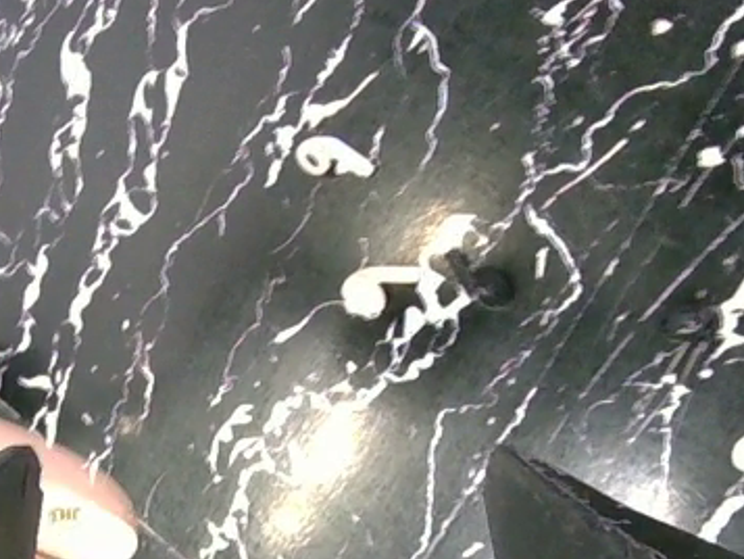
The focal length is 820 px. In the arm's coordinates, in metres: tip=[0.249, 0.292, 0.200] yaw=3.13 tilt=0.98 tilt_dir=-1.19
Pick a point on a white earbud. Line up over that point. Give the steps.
White earbud: pixel (324, 157)
Where the gripper would land: (510, 409)
Gap right in the image ~ -0.071 m
Gap up in the image ~ 0.103 m
Image right, in the arm's axes = (cos(yaw), sin(yaw)) = (cos(3.13), sin(3.13)) = (-1.000, 0.012)
Image up, in the arm's axes = (-sin(yaw), cos(yaw)) = (-0.012, -1.000)
Move = gap right * image right + gap up * image up = -0.071 * (-1.000, 0.012) + 0.103 * (-0.012, -1.000) = (0.070, -0.104) m
Goal = tip + move = (0.249, 0.292) + (0.070, -0.104) = (0.319, 0.188) m
Length of the move = sqrt(0.070**2 + (-0.104)**2) = 0.125 m
Lined up before the move (within 0.02 m)? 0.125 >= 0.02, so no
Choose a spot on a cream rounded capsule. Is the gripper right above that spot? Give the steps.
Cream rounded capsule: pixel (86, 528)
Where the gripper would land: (510, 409)
Gap right in the image ~ -0.037 m
Gap up in the image ~ -0.014 m
Image right, in the arm's axes = (cos(yaw), sin(yaw)) = (cos(3.13), sin(3.13)) = (-1.000, 0.012)
Image up, in the arm's axes = (-sin(yaw), cos(yaw)) = (-0.012, -1.000)
Move = gap right * image right + gap up * image up = -0.037 * (-1.000, 0.012) + (-0.014) * (-0.012, -1.000) = (0.037, 0.014) m
Goal = tip + move = (0.249, 0.292) + (0.037, 0.014) = (0.286, 0.306) m
Length of the move = sqrt(0.037**2 + 0.014**2) = 0.040 m
Lined up (within 0.02 m)? 0.040 >= 0.02, so no
